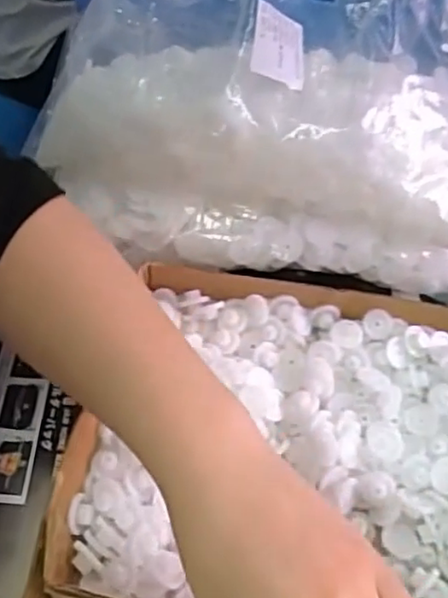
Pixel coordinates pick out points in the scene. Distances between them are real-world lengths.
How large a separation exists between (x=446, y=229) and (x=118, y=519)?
0.27m

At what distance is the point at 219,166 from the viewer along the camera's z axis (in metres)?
0.41

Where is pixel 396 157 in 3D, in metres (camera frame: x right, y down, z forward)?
(0.107, -0.088, 0.392)

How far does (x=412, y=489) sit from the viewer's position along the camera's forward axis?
379mm

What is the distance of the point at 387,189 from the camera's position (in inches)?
15.93

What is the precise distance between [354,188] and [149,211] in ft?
0.45

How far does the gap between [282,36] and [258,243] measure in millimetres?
135

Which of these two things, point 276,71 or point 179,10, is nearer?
point 276,71

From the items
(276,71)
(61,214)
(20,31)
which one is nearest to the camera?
(61,214)

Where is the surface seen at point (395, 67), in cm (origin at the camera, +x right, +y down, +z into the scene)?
(12.2, -16.4, 44.6)

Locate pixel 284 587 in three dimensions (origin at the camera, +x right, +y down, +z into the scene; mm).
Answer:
(23, 112, 254)

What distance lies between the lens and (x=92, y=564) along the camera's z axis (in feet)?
1.12

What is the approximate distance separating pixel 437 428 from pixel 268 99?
228mm

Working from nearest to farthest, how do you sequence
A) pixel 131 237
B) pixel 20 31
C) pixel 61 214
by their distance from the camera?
1. pixel 61 214
2. pixel 131 237
3. pixel 20 31

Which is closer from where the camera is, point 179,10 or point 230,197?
point 230,197

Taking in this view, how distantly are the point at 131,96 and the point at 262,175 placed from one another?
0.10 meters

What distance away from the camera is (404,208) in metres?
0.41

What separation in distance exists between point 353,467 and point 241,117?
0.722 feet

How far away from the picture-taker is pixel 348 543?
0.900ft

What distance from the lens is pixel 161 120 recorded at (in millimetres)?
408

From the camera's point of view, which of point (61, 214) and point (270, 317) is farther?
point (270, 317)

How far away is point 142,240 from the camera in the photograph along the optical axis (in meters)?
0.43

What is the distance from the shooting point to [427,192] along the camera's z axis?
1.323 feet
